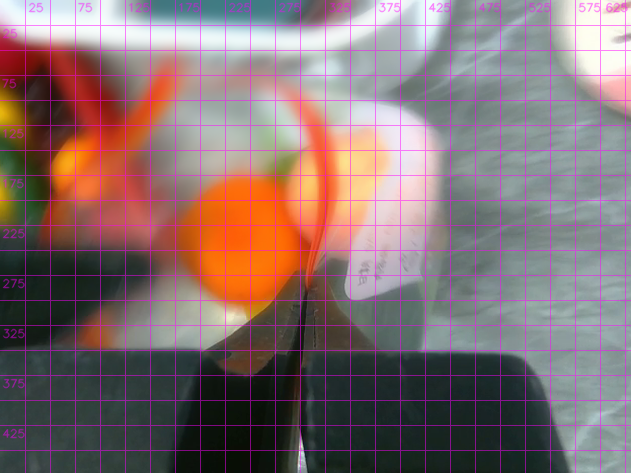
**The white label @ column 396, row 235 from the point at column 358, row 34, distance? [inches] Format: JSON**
{"result_in": 5.1}

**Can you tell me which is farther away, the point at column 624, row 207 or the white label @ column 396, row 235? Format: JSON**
{"result": "point at column 624, row 207"}

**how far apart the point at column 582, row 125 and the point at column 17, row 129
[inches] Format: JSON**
{"result_in": 22.6}

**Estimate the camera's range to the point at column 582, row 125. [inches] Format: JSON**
{"result_in": 13.0}

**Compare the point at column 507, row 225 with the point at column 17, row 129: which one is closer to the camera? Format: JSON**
{"result": "point at column 507, row 225"}

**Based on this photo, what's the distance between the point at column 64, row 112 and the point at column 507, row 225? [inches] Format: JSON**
{"result_in": 19.9}

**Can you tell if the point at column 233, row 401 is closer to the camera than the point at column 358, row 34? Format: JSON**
{"result": true}

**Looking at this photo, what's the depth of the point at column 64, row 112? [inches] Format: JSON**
{"result_in": 18.7}

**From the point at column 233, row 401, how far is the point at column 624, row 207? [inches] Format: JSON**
{"result_in": 15.0}

